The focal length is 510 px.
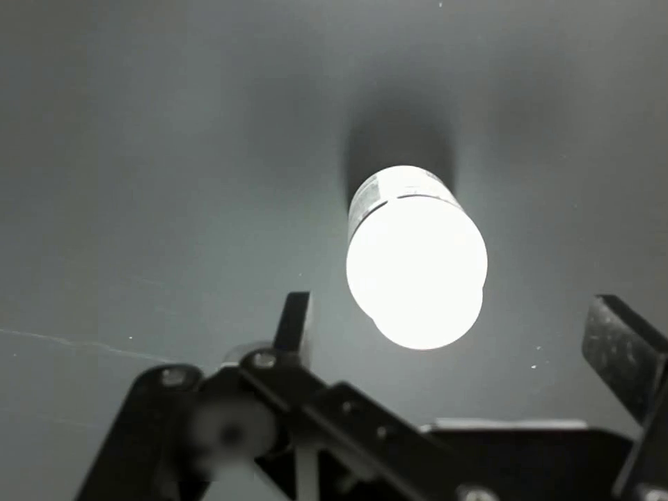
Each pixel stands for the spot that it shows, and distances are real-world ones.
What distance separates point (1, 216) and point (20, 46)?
0.09 meters

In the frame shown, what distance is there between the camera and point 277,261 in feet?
0.94

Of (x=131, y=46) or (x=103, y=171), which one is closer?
(x=131, y=46)

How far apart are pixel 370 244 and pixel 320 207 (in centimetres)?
7.9

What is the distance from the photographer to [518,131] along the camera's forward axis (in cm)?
25.7

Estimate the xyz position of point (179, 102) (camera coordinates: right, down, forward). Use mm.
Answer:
(-76, -74, 258)

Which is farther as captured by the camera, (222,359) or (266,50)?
(222,359)

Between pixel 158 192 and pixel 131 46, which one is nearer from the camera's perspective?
pixel 131 46

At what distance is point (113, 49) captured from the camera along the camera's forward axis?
251mm

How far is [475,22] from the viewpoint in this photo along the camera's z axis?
0.24 metres

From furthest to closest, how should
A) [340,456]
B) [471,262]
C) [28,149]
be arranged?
1. [28,149]
2. [471,262]
3. [340,456]

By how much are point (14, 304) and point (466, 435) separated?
0.29 meters

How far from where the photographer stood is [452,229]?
0.20 metres

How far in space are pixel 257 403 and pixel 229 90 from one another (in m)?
0.19

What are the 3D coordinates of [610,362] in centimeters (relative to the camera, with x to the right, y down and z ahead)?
(7.9, 3.2, 14.2)

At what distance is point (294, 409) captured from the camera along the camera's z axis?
3.68 inches

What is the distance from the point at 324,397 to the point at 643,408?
0.09m

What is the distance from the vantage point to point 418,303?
0.648 feet

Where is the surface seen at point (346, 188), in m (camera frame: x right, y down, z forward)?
(0.007, -0.033, 0.270)

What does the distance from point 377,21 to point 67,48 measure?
14.9 centimetres

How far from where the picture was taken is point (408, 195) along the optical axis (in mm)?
205

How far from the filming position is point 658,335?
0.13 meters

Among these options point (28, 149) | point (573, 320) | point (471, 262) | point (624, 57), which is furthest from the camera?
point (573, 320)
